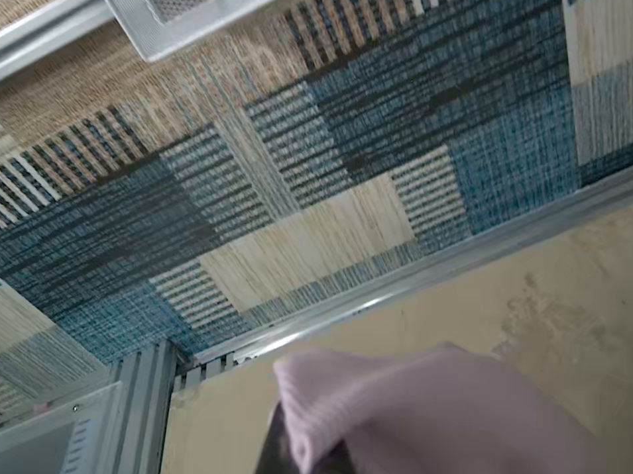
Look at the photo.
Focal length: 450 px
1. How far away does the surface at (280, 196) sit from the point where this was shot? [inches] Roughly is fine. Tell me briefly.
The surface at (280, 196) lies at roughly 20 inches from the camera.
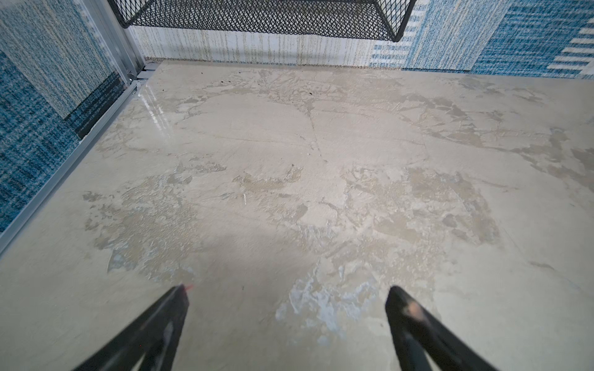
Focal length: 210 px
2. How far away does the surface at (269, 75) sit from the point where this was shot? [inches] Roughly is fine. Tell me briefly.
The surface at (269, 75) lies at roughly 14 inches from the camera.
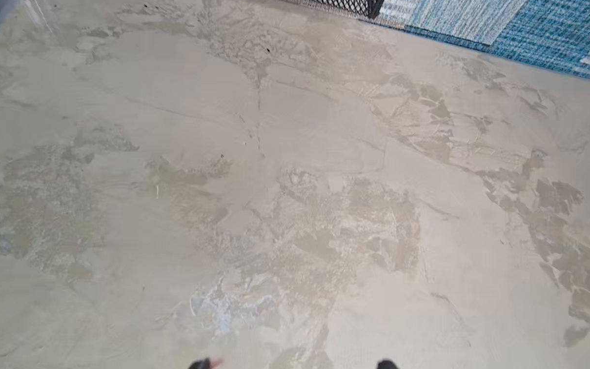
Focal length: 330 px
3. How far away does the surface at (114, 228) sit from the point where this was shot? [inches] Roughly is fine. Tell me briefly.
The surface at (114, 228) lies at roughly 10 inches from the camera.
